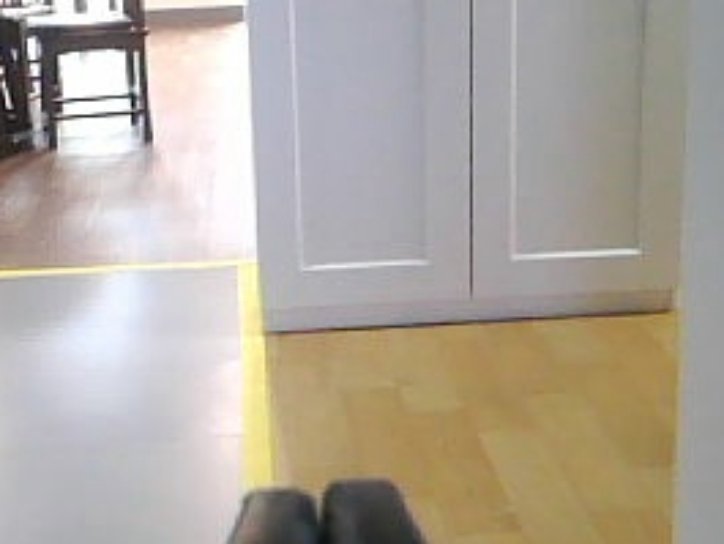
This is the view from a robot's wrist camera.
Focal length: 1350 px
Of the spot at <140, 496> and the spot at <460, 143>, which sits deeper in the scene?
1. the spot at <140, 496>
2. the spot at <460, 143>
2.
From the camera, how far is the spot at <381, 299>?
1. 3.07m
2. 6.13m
1.
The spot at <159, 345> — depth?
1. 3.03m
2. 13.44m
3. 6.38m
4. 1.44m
1.
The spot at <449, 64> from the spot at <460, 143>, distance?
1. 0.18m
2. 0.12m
1.
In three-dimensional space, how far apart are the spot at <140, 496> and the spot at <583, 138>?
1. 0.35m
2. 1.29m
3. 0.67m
2.
